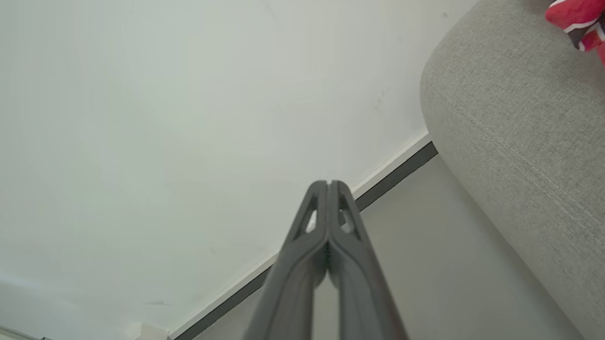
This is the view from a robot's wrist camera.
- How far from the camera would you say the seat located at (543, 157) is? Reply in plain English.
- Roughly 20.7 cm.
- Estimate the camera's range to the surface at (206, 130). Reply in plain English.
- Close to 68.1 cm.
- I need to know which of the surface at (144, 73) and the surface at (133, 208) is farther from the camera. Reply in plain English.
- the surface at (133, 208)
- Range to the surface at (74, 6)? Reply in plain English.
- Estimated at 54.6 cm.
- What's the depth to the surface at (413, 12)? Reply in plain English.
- Roughly 57.1 cm from the viewpoint.
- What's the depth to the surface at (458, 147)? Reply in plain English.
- Depth: 31.8 cm.
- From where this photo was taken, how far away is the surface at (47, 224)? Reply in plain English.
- Somewhere near 78.7 cm.
